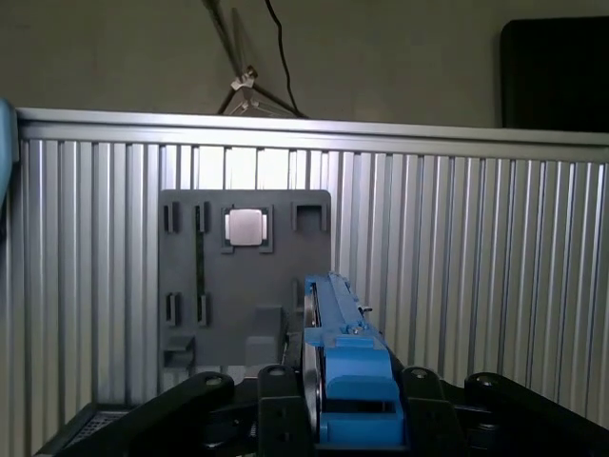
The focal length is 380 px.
Quick one: depth of pixel column 198, row 34 (centimetres)? Roughly is fine. Say it as you would aloud.
One hundred twenty-two centimetres.
what is distance of pixel column 304, row 57 to the camera
I need it in centimetres. Roughly is fine. Say it as you would aloud.
One hundred twenty-three centimetres.
camera to pixel column 288, row 95 distance pls
I need it in centimetres. Roughly is fine. Say it as you would aloud.
One hundred twenty-three centimetres.
What distance is pixel column 594, row 205 from the camera at (centimetres)? Roughly is fine. Say it as you would aloud.
Forty-nine centimetres.
